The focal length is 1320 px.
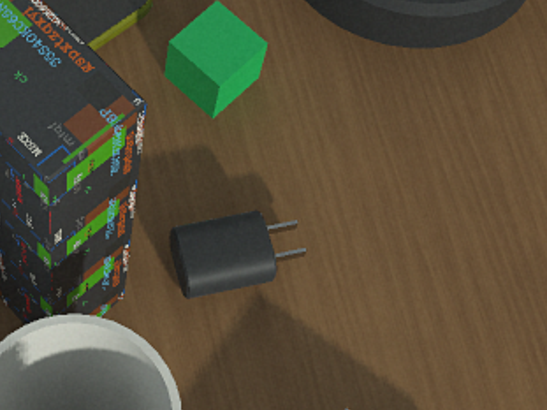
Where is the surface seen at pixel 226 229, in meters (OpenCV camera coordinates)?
(-0.019, 0.010, 0.545)

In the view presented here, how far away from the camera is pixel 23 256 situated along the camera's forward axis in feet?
1.510

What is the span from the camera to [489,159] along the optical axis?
60.0 cm

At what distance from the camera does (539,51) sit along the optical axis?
0.626m

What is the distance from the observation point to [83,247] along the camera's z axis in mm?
453

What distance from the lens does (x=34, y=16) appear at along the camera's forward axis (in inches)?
15.68

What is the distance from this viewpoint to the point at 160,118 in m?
0.585

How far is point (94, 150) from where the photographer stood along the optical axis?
38.8 centimetres

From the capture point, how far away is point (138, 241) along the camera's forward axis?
0.560 m

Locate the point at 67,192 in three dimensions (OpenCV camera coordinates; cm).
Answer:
(-6.2, -0.4, 39.8)

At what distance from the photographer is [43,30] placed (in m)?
0.397

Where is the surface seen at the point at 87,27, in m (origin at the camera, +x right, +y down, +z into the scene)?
(-0.083, -0.080, 0.589)
